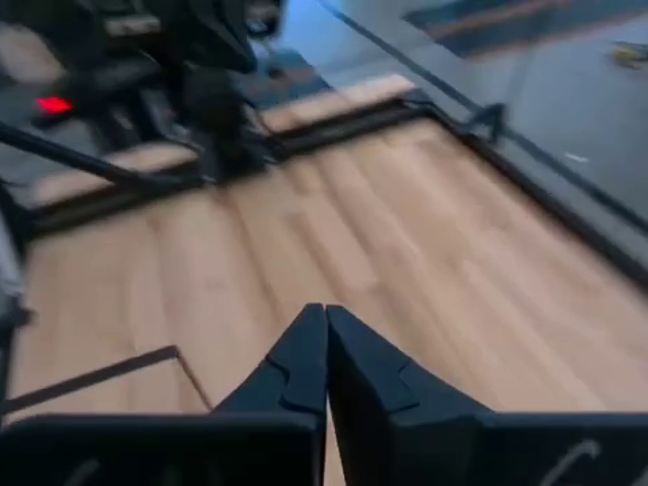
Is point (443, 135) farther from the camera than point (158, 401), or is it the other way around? point (443, 135)
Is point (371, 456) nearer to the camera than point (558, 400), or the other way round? point (371, 456)
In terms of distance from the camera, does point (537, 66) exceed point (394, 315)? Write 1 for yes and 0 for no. 1
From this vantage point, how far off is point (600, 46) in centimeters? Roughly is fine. roughly 299cm
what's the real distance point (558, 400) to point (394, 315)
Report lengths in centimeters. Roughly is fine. roughly 18cm
